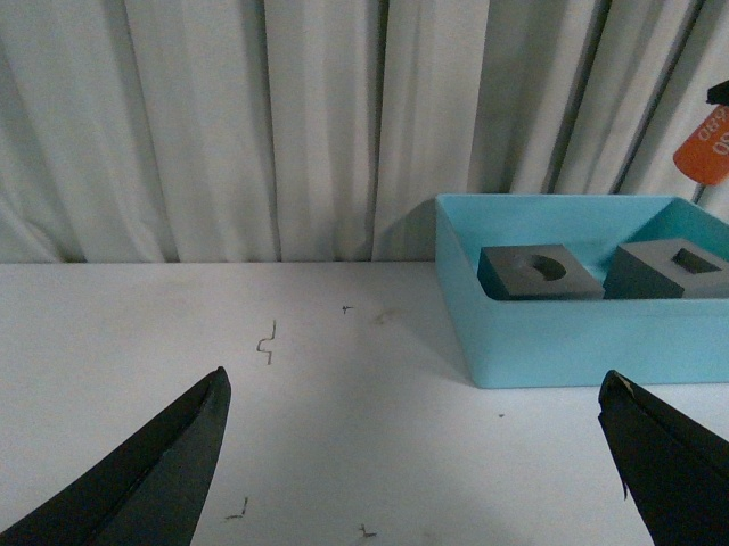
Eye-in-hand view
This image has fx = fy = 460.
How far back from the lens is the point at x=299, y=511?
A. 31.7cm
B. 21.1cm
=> A
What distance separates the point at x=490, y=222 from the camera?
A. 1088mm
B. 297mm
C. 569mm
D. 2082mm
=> C
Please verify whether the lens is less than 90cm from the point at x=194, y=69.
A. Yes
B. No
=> A
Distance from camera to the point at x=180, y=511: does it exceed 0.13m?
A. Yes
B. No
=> B
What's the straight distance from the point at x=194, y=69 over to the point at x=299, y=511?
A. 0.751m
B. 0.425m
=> B
